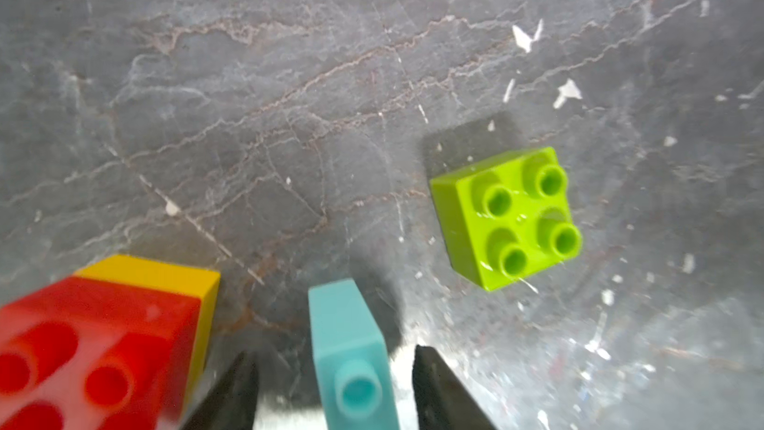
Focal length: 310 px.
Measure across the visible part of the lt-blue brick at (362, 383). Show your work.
Physical span ≈ 1.5 cm
Endpoints: (318, 391), (391, 378)
Span in the image = sqrt((391 - 318)^2 + (391 - 378)^2) = 74 px
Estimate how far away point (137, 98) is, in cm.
9.2
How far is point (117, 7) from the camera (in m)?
0.09
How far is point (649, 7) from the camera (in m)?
0.11
